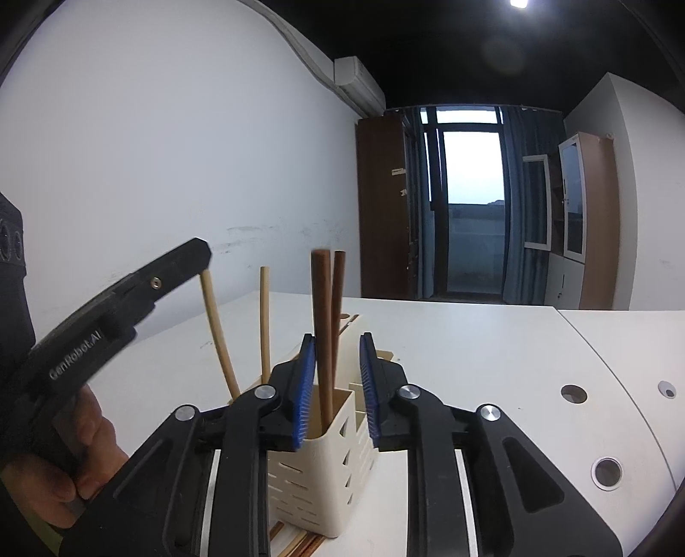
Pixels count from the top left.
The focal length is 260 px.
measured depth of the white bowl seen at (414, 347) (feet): No white bowl in this image
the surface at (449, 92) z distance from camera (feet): 6.8
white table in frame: 1
